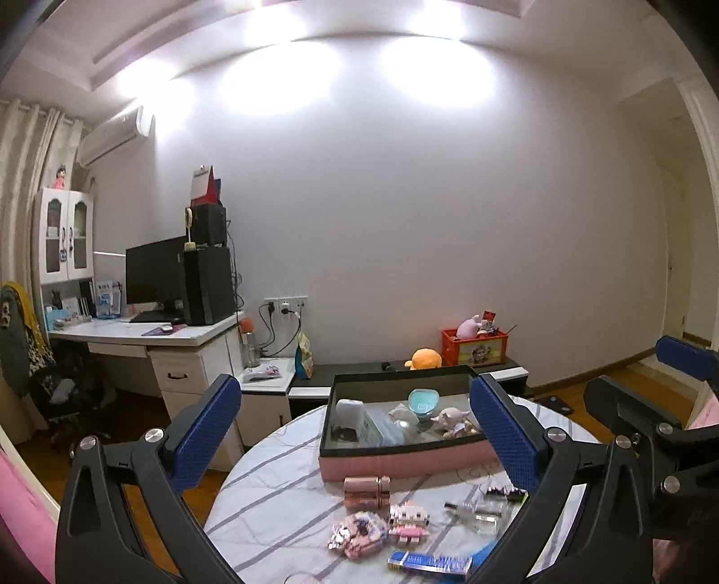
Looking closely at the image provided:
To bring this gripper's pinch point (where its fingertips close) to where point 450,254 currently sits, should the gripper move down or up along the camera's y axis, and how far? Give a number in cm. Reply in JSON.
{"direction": "up", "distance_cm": 26.2}

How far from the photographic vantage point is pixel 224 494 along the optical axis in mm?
260

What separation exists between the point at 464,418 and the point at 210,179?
140.2 cm

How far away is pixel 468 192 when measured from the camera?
1.384m

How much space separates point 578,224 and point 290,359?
206.8 centimetres

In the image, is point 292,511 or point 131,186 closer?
point 292,511

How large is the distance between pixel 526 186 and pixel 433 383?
151.3cm

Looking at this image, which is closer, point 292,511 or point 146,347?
point 292,511

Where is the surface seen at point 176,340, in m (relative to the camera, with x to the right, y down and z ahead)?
(-0.709, 0.179, 0.946)

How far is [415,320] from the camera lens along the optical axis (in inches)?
58.17

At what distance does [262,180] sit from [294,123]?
386 millimetres

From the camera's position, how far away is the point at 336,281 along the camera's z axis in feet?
4.765

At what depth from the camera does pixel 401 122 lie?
4.371 feet

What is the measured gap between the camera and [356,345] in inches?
58.99

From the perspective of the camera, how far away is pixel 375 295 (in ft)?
4.793

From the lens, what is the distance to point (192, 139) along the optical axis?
1.342 m

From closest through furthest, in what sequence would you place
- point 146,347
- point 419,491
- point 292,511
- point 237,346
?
point 292,511, point 419,491, point 146,347, point 237,346

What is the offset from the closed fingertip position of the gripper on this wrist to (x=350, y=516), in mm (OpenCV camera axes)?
(-2, 199, 95)

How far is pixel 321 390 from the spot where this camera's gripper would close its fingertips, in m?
1.151

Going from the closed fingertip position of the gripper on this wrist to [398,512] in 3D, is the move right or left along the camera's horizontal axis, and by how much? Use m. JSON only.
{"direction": "right", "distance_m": 0.049}

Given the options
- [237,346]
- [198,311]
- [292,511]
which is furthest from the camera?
[237,346]

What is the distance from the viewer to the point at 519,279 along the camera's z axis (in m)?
1.445

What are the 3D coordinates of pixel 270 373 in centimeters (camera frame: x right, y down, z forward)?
(-38.4, 36.1, 122.4)

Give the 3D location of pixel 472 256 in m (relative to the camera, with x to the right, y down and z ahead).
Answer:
(0.668, -0.218, 1.431)

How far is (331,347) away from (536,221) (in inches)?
57.40

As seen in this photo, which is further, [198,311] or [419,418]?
[198,311]

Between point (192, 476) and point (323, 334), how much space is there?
4.737 ft
